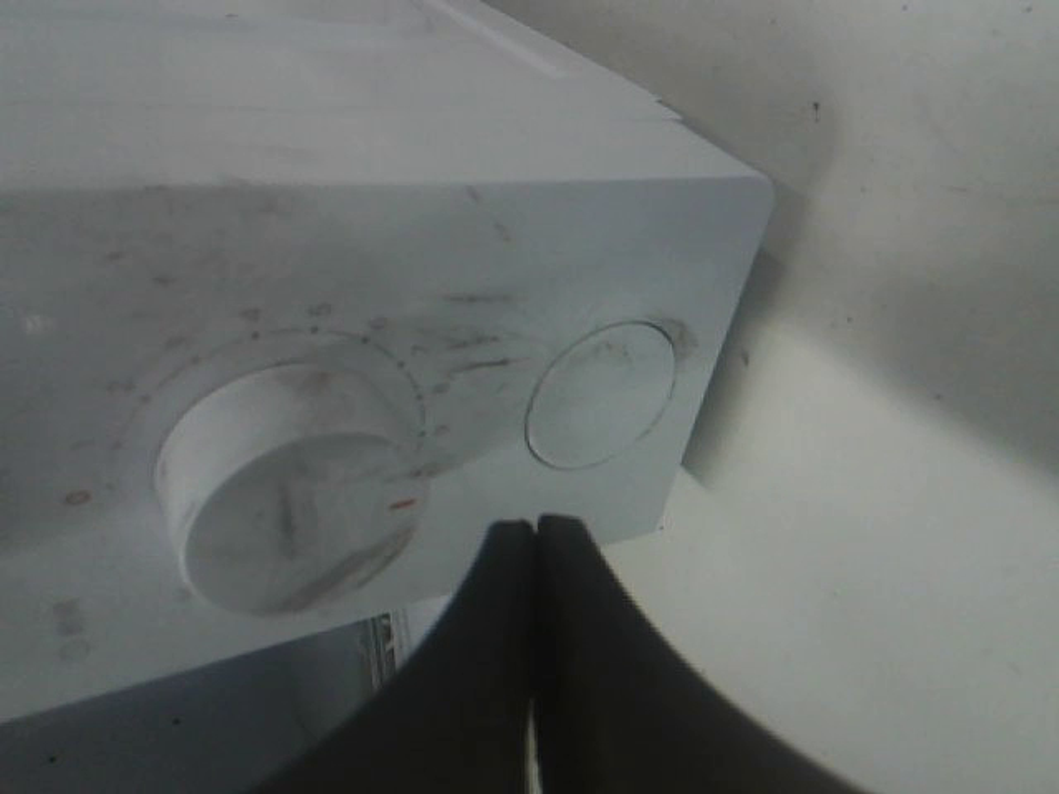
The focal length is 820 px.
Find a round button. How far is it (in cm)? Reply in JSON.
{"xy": [604, 392], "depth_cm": 16.0}
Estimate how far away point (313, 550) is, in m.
0.123
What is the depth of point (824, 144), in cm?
16.4
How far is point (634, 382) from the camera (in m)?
0.163
